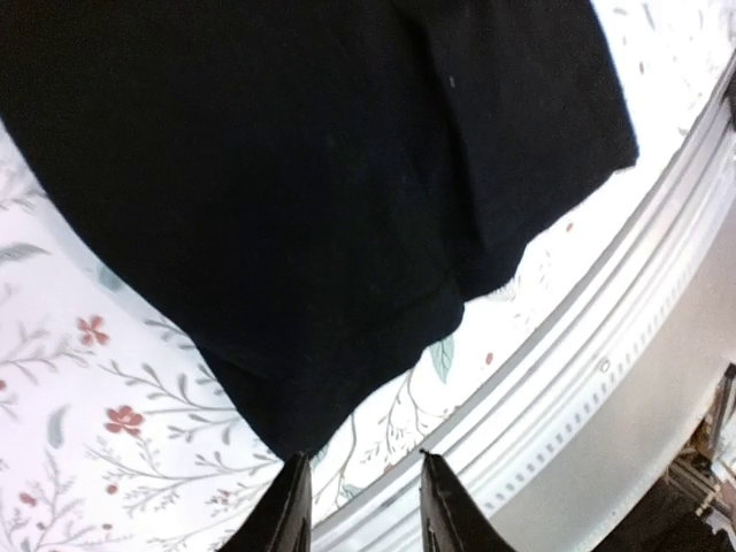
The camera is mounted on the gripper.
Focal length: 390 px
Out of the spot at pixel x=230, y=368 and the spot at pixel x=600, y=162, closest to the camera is the spot at pixel x=230, y=368.
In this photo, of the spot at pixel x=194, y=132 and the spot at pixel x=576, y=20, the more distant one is the spot at pixel x=576, y=20.
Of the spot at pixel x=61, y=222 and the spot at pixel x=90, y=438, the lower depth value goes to the spot at pixel x=61, y=222.
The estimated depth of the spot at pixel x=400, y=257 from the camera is 157mm.
